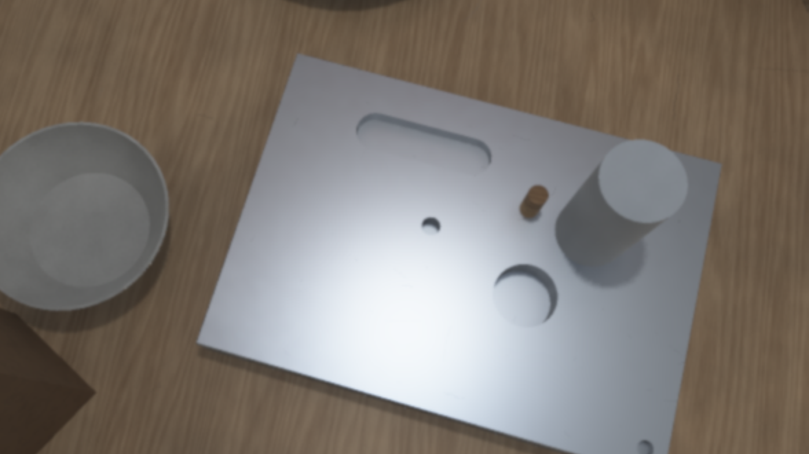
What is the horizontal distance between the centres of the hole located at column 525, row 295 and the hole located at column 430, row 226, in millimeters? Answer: 51
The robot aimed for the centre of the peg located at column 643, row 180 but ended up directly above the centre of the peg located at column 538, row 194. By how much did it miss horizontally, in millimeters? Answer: 29
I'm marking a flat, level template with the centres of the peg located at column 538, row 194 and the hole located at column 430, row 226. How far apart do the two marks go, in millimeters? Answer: 45
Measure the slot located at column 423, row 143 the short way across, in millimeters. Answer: 18
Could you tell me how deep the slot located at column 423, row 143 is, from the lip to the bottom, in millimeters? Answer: 7
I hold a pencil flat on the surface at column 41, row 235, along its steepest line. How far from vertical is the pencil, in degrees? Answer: 90
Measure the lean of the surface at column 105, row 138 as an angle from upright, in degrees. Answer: 26
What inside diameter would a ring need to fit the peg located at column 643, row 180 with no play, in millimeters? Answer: 32
